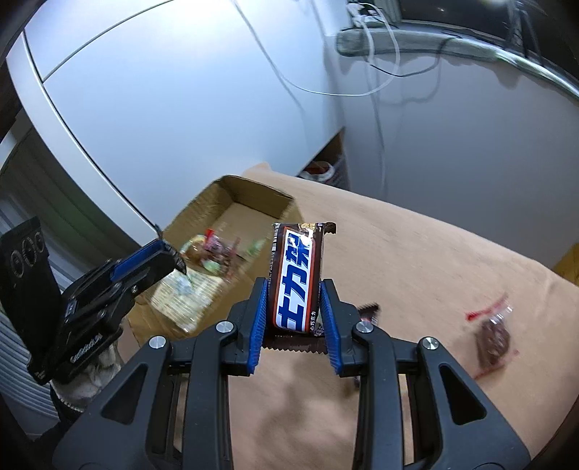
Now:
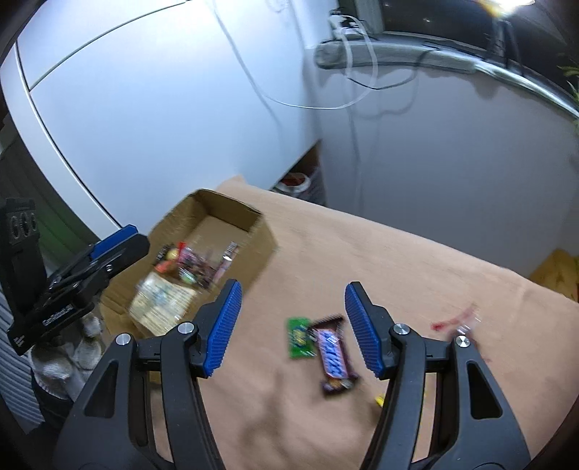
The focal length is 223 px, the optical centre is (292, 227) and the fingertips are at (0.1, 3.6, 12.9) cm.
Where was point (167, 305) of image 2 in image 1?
[191, 294]
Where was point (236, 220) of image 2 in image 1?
[265, 206]
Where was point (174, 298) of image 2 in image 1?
[199, 287]
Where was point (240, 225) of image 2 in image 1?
[268, 211]
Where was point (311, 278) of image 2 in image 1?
[343, 265]
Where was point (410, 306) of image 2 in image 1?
[441, 294]
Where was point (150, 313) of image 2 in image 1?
[173, 303]
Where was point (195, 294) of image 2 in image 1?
[222, 282]
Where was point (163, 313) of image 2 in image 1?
[187, 302]
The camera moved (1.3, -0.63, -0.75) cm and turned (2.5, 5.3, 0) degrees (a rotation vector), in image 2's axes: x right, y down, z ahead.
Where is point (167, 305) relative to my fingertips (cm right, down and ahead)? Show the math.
In image 1: (191, 294)
Lens distortion: too large to triangulate
Estimated depth ≈ 23.8 cm
Right of the camera ≈ -16.0 cm
Down from the camera ≈ 9.9 cm
Offset = (right, down, depth) - fingertips = (-16.0, 9.9, 23.8) - (0.1, 3.6, 12.9) = (-16.1, 6.3, 10.9) cm
Would the fingertips close on that exact spot? no
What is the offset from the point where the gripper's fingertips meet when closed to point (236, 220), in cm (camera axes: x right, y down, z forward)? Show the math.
In image 1: (265, 206)
Lens distortion: small
Without the rotation = (265, 206) rotated by (-2.5, -5.3, 0) degrees = (244, 216)
Disparity in x = 244 - 236 = 8 px, too small to triangulate
Estimated depth ≈ 33.4 cm
Right of the camera ≈ -8.6 cm
Down from the camera ≈ -1.1 cm
Offset = (right, down, depth) - fingertips = (-8.6, -1.1, 33.4) - (0.1, 3.6, 12.9) = (-8.7, -4.7, 20.5) cm
Would the fingertips close on that exact spot? no
